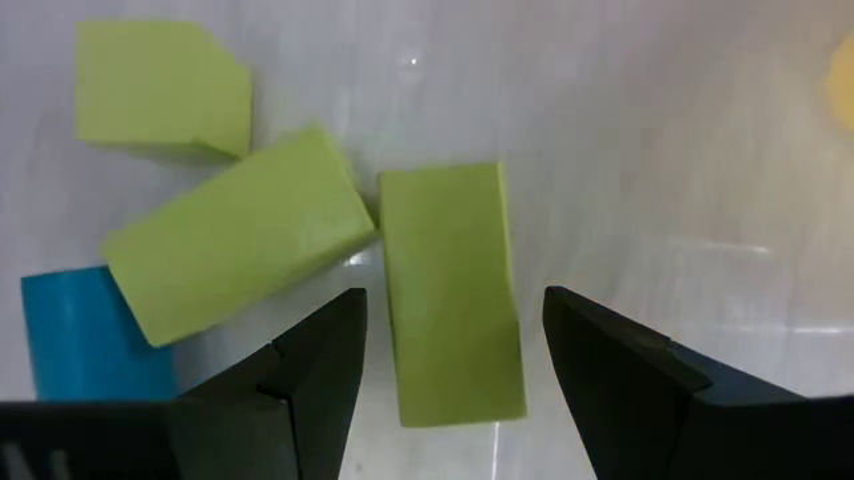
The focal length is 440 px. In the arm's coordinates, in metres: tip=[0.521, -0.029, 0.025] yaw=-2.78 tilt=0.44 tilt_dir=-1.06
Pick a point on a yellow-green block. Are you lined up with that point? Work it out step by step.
Yellow-green block: at (449, 294)
Going straight down, the gripper lands at: (466, 311)
Offset right in the picture ≈ -0.005 m
Offset up in the picture ≈ 0.004 m
Picture right, in the arm's axes = (cos(yaw), sin(yaw)) = (cos(-2.78), sin(-2.78)) = (-0.935, -0.354)
Picture up, in the arm's axes = (-sin(yaw), cos(yaw)) = (0.354, -0.935)
Move = offset right * picture right + offset up * picture up = -0.005 * (-0.935, -0.354) + 0.004 * (0.354, -0.935) = (0.006, -0.002) m
Target = tip + move = (0.521, -0.029) + (0.006, -0.002) = (0.527, -0.031) m
Distance to move = sqrt(0.006^2 + (-0.002)^2) = 0.006 m
Lined up (within 0.02 m)? 0.006 < 0.02, so yes
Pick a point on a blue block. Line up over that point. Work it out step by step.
Blue block: at (87, 332)
Going straight down, the gripper lands at: (466, 311)
Offset right in the picture ≈ -0.092 m
Offset up in the picture ≈ -0.007 m
Picture right, in the arm's axes = (cos(yaw), sin(yaw)) = (cos(-2.78), sin(-2.78)) = (-0.935, -0.354)
Picture up, in the arm's axes = (-sin(yaw), cos(yaw)) = (0.354, -0.935)
Move = offset right * picture right + offset up * picture up = -0.092 * (-0.935, -0.354) + (-0.007) * (0.354, -0.935) = (0.084, 0.039) m
Target = tip + move = (0.521, -0.029) + (0.084, 0.039) = (0.605, 0.010) m
Distance to move = sqrt(0.084^2 + 0.039^2) = 0.093 m
Already lined up (within 0.02 m)? 0.093 >= 0.02, so no
